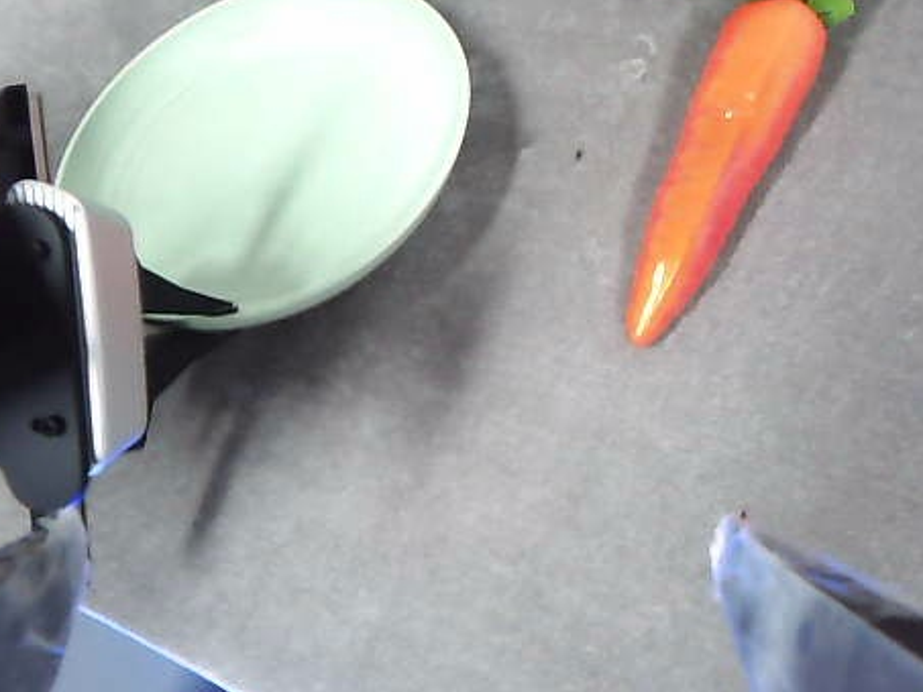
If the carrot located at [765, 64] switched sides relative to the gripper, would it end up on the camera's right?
no
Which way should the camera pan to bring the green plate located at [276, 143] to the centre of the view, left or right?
left
